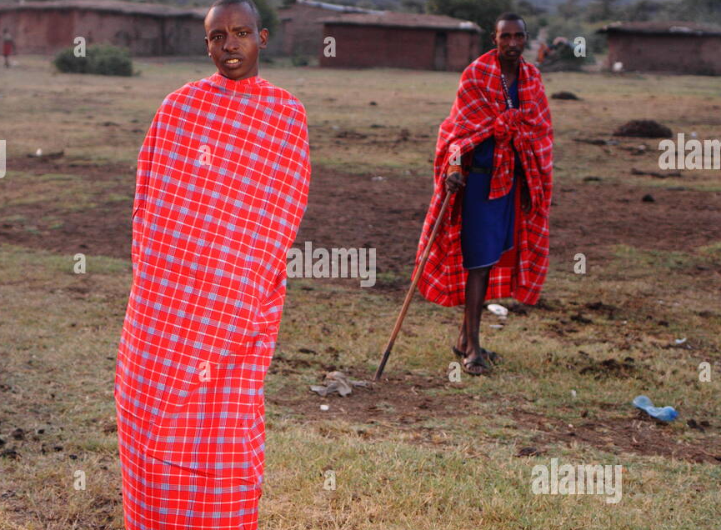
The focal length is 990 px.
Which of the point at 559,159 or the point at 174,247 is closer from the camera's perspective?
the point at 174,247

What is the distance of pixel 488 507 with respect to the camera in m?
4.16

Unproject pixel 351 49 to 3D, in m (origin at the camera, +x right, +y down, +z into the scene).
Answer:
(-0.37, -8.45, 39.12)

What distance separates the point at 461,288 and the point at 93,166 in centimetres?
843

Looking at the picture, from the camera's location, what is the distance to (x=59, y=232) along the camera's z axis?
9.75 m

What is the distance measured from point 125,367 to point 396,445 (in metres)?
1.99

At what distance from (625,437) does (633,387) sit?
777mm

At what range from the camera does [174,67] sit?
36684 millimetres

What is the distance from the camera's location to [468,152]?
6.12 metres

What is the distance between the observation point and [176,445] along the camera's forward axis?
302cm

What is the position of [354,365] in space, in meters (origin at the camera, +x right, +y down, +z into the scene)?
(-0.04, 0.64, 6.25)

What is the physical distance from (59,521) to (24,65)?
1363 inches

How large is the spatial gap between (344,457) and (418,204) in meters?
7.29

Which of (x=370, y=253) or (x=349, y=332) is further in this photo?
(x=370, y=253)

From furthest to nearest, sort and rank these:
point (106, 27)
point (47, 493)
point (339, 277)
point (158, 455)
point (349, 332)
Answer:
point (106, 27) → point (339, 277) → point (349, 332) → point (47, 493) → point (158, 455)

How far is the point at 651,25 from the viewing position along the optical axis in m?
41.0

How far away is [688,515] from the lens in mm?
4193

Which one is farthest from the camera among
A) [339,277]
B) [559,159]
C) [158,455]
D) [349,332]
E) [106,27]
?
[106,27]

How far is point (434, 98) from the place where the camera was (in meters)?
26.0

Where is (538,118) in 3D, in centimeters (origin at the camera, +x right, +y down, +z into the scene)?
(110, -91, 620)

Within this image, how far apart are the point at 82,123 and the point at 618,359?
14.1m

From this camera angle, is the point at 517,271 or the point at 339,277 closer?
the point at 517,271

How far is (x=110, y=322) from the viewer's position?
6819 millimetres
